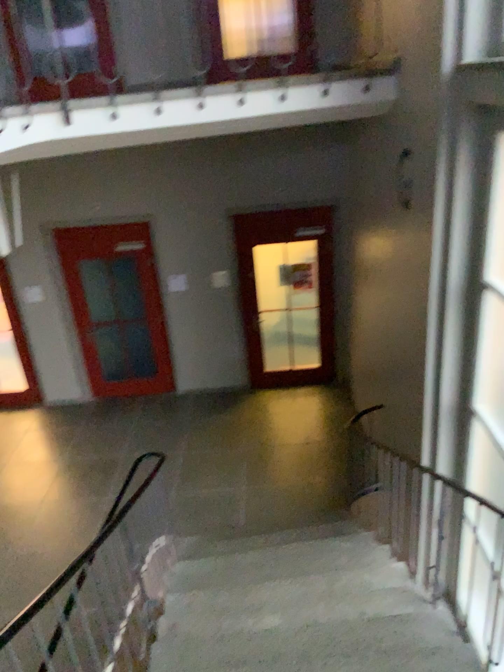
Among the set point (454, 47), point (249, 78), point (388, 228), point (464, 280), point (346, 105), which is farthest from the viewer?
point (388, 228)

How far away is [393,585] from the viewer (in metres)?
3.43

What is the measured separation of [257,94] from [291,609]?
3316mm

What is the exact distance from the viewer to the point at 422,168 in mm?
3311

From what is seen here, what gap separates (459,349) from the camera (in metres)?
3.54

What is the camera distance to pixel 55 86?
3268 mm

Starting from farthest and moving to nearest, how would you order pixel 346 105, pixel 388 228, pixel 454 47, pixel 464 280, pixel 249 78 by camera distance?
pixel 388 228, pixel 346 105, pixel 249 78, pixel 464 280, pixel 454 47

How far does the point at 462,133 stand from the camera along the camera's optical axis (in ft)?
10.2

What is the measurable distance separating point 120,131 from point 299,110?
1259 mm

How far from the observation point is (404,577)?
3535 millimetres

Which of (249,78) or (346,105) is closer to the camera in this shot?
(249,78)

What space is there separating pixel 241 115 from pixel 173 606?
3.27 m

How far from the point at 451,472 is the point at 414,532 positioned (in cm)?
51

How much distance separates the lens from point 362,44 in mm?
3689

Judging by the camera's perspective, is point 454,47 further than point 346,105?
No

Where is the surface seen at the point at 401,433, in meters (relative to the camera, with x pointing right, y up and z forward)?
(1.19, -0.82, 4.37)

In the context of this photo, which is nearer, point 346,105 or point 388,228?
point 346,105

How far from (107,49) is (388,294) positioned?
288 cm

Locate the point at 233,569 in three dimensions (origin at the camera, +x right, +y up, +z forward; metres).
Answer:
(-0.12, -1.75, 4.02)

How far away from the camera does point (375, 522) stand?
175 inches

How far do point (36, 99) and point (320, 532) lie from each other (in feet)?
12.5

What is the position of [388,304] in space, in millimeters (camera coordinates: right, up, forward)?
(1200, 211, 4836)

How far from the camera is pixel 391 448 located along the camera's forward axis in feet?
14.0
